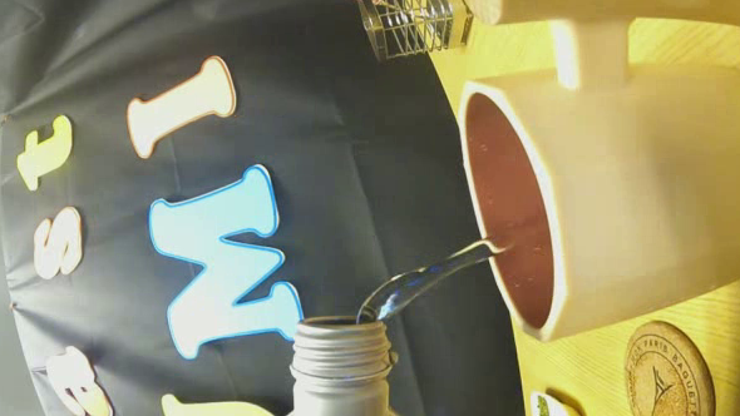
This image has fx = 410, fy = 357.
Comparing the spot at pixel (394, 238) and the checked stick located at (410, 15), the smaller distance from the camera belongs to the checked stick located at (410, 15).
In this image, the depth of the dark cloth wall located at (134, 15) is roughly 80.6 cm.
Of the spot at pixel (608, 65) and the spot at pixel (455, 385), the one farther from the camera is the spot at pixel (455, 385).
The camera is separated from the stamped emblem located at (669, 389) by 14.6 cm.
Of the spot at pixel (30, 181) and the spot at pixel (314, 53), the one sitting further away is the spot at pixel (30, 181).
